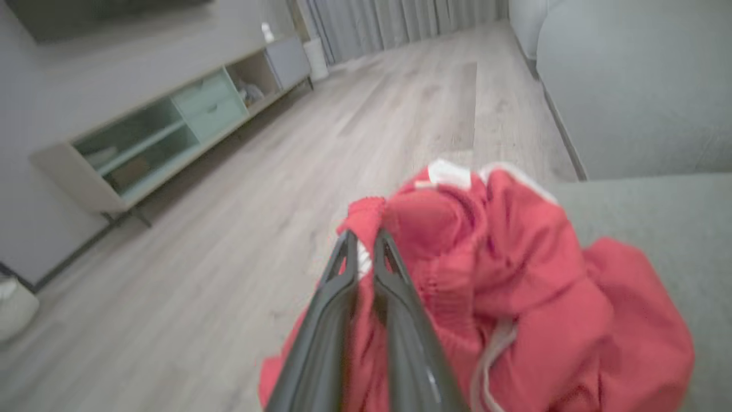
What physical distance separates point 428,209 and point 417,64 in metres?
2.488

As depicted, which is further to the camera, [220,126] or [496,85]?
[220,126]

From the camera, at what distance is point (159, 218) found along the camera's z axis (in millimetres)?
1452

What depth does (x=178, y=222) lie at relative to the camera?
1.348 meters

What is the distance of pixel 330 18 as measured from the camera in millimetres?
3161

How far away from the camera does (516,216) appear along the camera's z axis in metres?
0.152

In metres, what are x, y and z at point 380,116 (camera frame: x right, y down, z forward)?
(0.081, -0.590, 1.614)

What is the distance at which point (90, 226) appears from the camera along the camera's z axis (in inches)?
56.71

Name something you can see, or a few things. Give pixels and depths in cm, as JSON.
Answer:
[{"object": "garment", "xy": [514, 275], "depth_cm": 14.3}, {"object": "low cabinet", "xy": [172, 125], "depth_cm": 152.4}]

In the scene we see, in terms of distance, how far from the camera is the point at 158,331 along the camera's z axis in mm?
819

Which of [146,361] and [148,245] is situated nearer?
[146,361]

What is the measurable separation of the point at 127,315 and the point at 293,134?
1.316 meters

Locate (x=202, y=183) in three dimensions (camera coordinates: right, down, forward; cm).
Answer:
(-98.0, -20.6, 165.3)

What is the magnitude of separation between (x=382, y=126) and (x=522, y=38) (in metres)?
0.860

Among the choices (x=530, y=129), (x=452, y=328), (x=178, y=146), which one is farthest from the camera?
(x=178, y=146)

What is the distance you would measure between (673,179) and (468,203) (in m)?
0.236

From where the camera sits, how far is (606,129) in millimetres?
501

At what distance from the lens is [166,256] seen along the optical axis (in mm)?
1140
